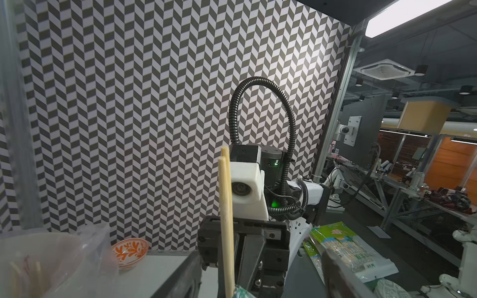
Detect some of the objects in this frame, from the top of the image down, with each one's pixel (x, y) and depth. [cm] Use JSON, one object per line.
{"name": "green plastic package", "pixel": [337, 237], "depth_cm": 73.3}
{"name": "orange patterned bowl", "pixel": [128, 252], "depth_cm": 58.1}

